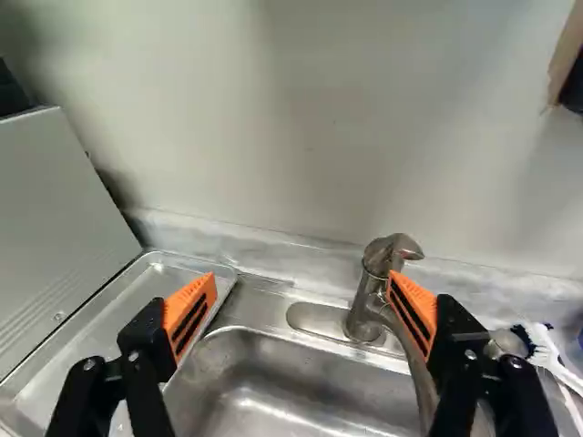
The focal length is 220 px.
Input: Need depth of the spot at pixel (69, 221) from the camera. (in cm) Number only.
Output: 33.7
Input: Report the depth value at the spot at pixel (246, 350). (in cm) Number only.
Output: 39.9
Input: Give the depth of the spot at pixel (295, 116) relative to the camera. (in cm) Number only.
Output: 29.5
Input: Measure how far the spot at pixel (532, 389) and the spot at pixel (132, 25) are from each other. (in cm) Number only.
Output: 50.4
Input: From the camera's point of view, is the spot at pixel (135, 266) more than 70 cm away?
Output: no
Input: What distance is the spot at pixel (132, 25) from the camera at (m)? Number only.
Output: 0.276
